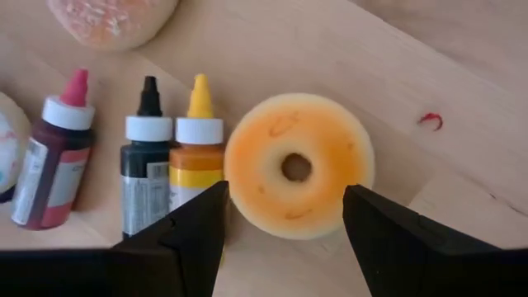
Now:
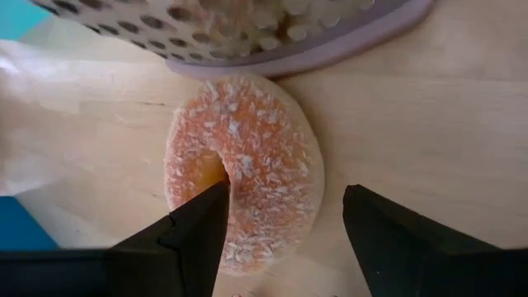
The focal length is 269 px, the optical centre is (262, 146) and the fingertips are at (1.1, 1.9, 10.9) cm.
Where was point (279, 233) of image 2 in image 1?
[126, 8]
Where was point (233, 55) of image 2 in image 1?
out of view
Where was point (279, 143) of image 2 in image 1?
out of view
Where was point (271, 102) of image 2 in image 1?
out of view
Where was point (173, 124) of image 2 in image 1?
out of view
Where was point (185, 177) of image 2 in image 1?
out of view
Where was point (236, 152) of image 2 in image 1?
out of view
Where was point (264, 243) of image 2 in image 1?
[112, 13]
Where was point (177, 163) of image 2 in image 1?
out of view
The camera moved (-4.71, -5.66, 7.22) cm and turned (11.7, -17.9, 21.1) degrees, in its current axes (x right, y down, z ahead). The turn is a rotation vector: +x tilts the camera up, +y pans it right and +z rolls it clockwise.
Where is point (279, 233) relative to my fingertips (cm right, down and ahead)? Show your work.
Match in image 1: (126, 8)
Lens distortion: small
Without the rotation = (126, 8) rotated by (-11.7, 17.9, -21.1) degrees = (199, 115)
Disparity in y = 115 - 233 = -118 px
Pixels from centre = 115 - 146 = -31 px
Depth = (focal length × move down - pixels from centre × move ahead) / disparity = (269 × (-5.66) - (-31) × 7.22) / (-118) = (-1522.54 - (-223.82)) / (-118) = -1298.72 / (-118) = 11.0 cm
Right of the camera = (x - centre x) × depth / focal length = (279 - 262) × 11.0 / 269 = 0.7 cm
Down from the camera = (y - centre y) × depth / focal length = (233 - 146) × 11.0 / 269 = 3.6 cm
From the fingertips = (right, down, depth) - fingertips = (0.7, 3.6, 11.0) - (1.1, 1.9, 10.9) = (-0.4, 1.7, 0.1) cm
Between the fingers? maybe
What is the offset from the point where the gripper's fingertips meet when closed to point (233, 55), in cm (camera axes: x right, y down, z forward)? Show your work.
Match in image 1: out of view, so can't triangulate
Estimated depth ≈ 12.6 cm
Right of the camera = (x - centre x) × depth / focal length = (233 - 262) × 12.6 / 269 = -1.4 cm
Down from the camera = (y - centre y) × depth / focal length = (55 - 146) × 12.6 / 269 = -4.3 cm
From the fingertips = (right, down, depth) - fingertips = (-1.4, -4.3, 12.6) - (1.1, 1.9, 10.9) = (-2.5, -6.2, 1.7) cm
Between the fingers? no
